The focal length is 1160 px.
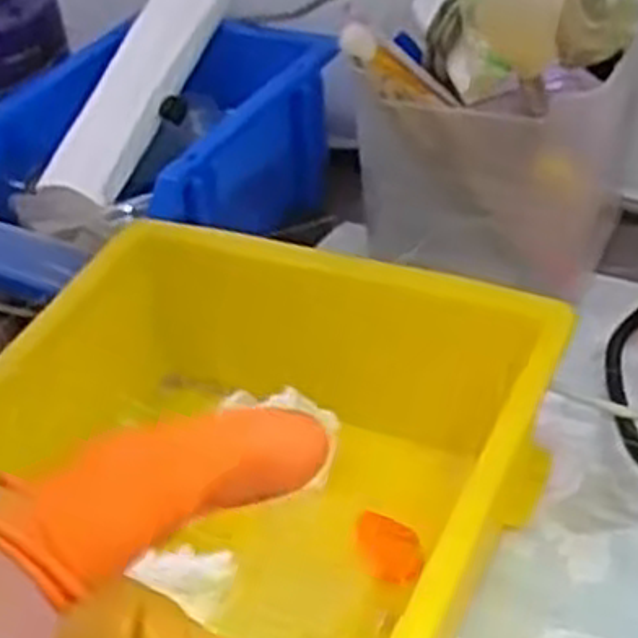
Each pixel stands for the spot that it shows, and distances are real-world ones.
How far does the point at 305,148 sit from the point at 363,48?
0.117 metres

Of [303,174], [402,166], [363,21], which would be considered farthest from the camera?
[303,174]

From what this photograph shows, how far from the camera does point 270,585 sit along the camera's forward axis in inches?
13.98

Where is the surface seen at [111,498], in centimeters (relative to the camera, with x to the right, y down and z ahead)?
(-3.0, 2.6, 16.6)

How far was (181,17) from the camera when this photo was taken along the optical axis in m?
0.570

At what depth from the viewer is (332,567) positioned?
369 millimetres

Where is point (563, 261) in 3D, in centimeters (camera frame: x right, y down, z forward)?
(10.5, -2.5, 50.7)

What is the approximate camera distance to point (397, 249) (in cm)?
53.3

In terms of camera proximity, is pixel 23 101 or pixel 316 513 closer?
pixel 316 513

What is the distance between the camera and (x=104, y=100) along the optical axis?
550 mm

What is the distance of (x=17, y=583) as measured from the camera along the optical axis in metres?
0.156

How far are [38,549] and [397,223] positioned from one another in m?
0.380

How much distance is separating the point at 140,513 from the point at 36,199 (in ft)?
1.192

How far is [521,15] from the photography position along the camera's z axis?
388 mm

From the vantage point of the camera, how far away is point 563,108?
45.1cm

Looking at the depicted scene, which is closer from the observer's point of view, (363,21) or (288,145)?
(363,21)

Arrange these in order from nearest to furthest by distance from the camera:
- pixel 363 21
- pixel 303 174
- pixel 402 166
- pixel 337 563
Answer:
1. pixel 337 563
2. pixel 363 21
3. pixel 402 166
4. pixel 303 174

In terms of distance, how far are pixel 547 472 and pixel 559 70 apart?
5.98 inches

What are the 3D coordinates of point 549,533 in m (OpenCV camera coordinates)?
(0.081, 0.075, 0.407)

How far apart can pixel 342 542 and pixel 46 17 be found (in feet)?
1.153

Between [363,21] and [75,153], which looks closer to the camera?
[363,21]

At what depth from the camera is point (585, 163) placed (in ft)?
1.540

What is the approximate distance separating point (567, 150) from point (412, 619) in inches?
9.23
